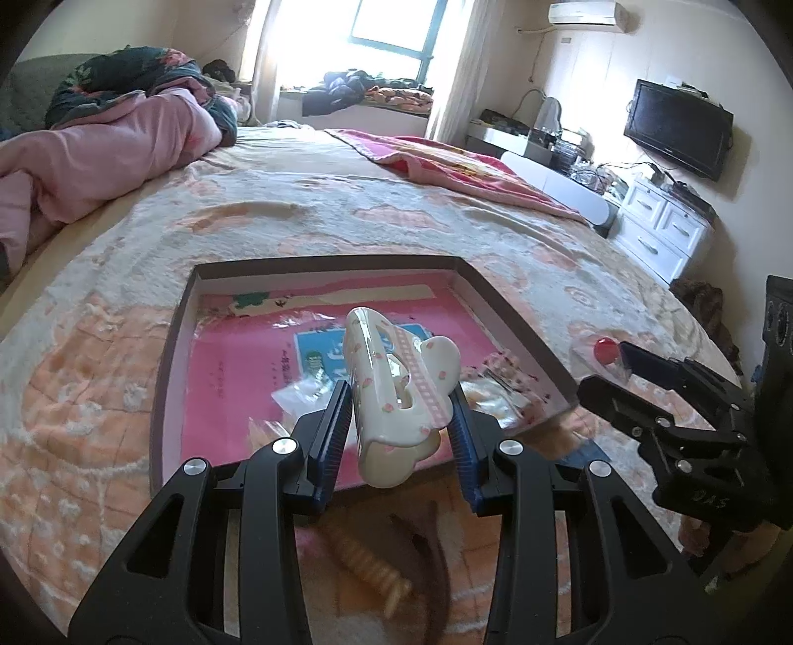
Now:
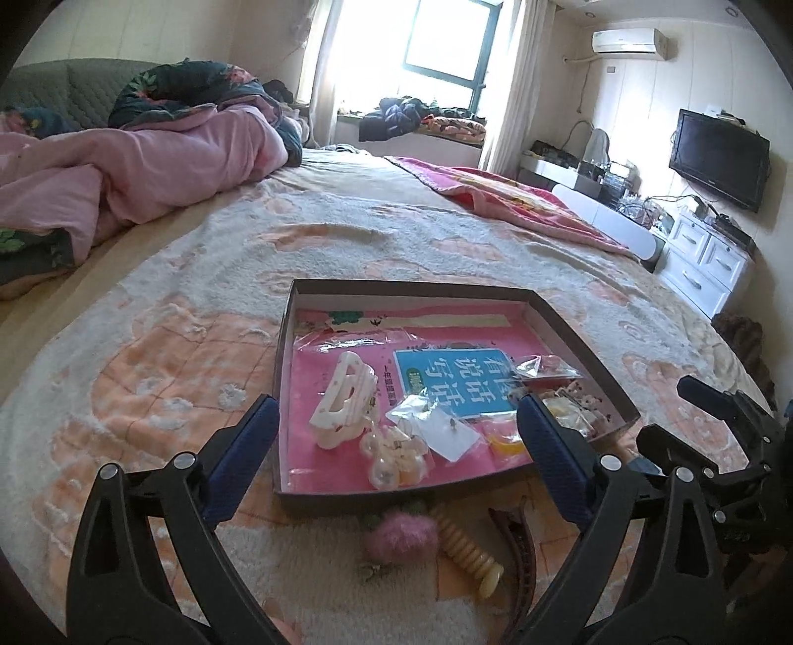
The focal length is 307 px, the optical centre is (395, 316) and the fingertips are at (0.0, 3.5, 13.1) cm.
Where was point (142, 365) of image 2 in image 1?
[62, 371]
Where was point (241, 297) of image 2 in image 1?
[152, 289]
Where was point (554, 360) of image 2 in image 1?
[484, 333]
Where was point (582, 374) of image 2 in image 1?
[515, 348]
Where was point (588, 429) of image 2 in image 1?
[516, 415]
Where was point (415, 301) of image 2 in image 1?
[326, 276]
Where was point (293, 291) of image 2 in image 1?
[194, 277]
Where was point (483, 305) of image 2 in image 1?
[404, 276]
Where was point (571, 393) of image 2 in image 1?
[498, 372]
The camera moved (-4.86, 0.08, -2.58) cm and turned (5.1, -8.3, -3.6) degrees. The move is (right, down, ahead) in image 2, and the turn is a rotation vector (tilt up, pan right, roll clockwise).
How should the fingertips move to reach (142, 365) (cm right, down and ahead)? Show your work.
Match in image 1: (62, 371)
Lens distortion: too large to triangulate
Depth ≈ 20.5 cm
Right of the camera ≈ -23.1 cm
Down from the camera ≈ 4.5 cm
Offset = (right, down, depth) - fingertips = (-23.1, 4.5, 20.5) - (0.0, 3.5, 13.1) = (-23.1, 1.0, 7.4) cm
Between the fingers? no
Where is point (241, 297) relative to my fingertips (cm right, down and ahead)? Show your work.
Match in image 1: (152, 289)
Lens distortion: too large to triangulate
Depth ≈ 32.0 cm
Right of the camera ≈ -17.8 cm
Down from the camera ≈ -2.1 cm
Offset = (right, down, depth) - fingertips = (-17.8, -2.1, 32.0) - (0.0, 3.5, 13.1) = (-17.8, -5.6, 18.9) cm
Between the fingers? no
